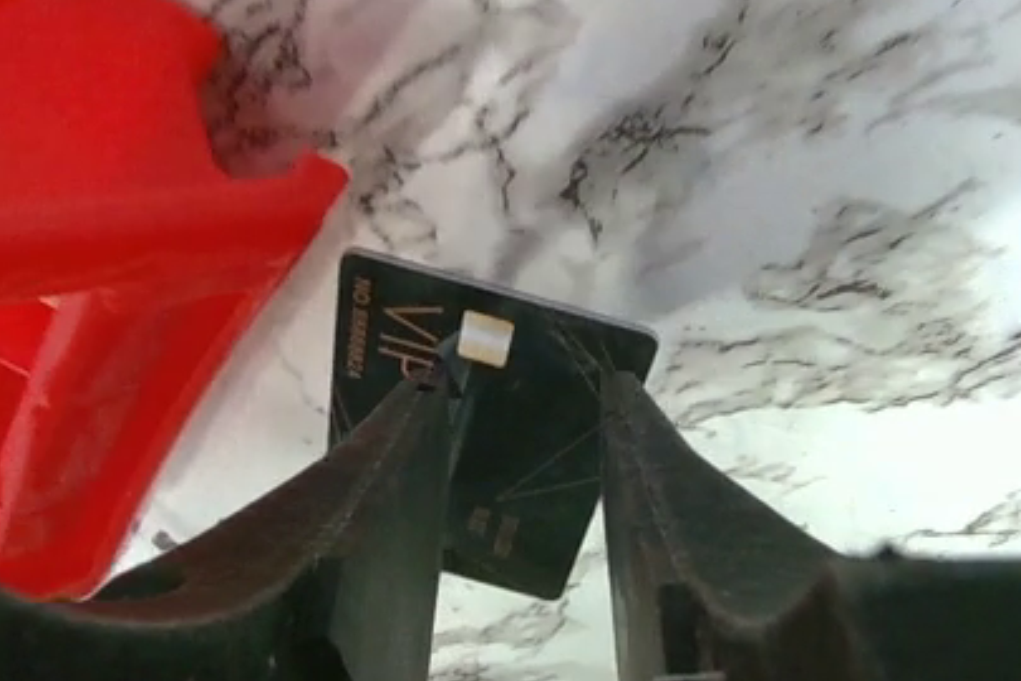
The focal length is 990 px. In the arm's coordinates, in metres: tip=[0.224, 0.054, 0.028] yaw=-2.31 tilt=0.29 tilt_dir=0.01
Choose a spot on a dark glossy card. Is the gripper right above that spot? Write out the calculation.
Dark glossy card: pixel (523, 500)
Going straight down, the gripper lands at: (548, 320)
Gap right in the picture ≈ -0.007 m
Gap up in the picture ≈ -0.049 m
Picture right, in the arm's axes = (cos(yaw), sin(yaw)) = (cos(-2.31), sin(-2.31)) = (-0.674, -0.739)
Picture up, in the arm's axes = (-sin(yaw), cos(yaw)) = (0.739, -0.674)
Move = gap right × picture right + gap up × picture up = -0.007 × (-0.674, -0.739) + (-0.049) × (0.739, -0.674) = (-0.031, 0.038) m
Goal = tip + move = (0.224, 0.054) + (-0.031, 0.038) = (0.193, 0.092) m
Distance to move = √((-0.031)² + 0.038²) = 0.049 m
Lined up (within 0.02 m)? 0.049 ≥ 0.02, so no
